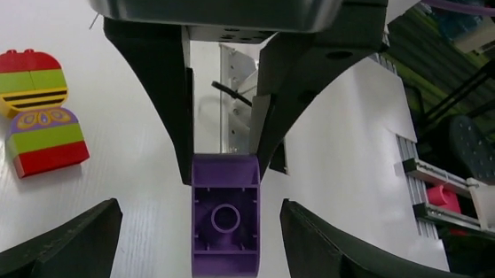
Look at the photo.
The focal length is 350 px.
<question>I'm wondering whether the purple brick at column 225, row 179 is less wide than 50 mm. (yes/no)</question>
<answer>yes</answer>
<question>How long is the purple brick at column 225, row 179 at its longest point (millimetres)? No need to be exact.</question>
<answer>59</answer>
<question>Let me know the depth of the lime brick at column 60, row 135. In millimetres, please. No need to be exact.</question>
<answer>341</answer>
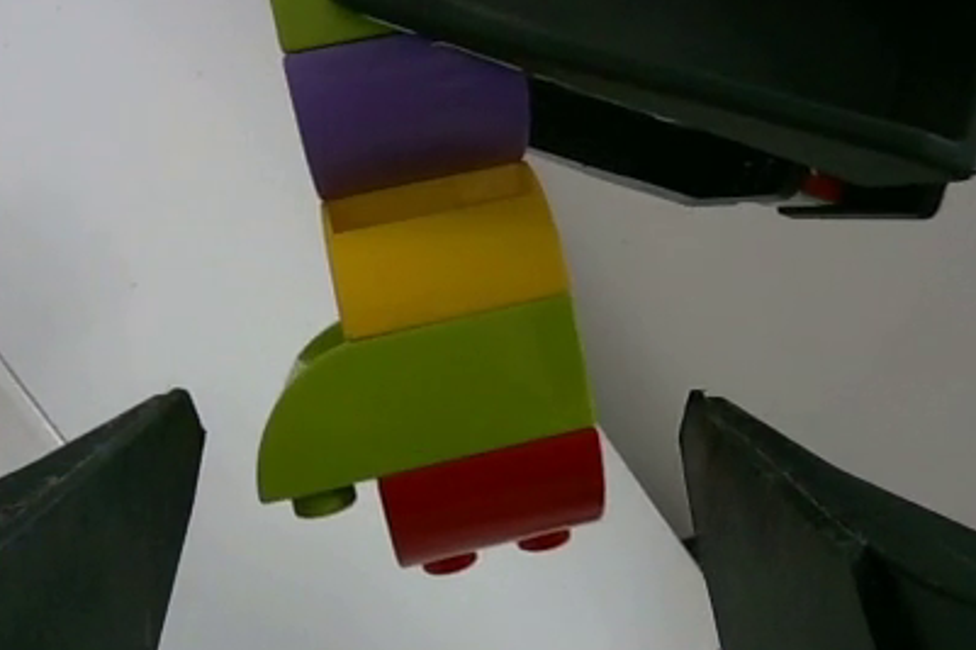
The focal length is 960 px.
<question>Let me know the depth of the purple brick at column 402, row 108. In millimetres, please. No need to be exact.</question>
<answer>126</answer>
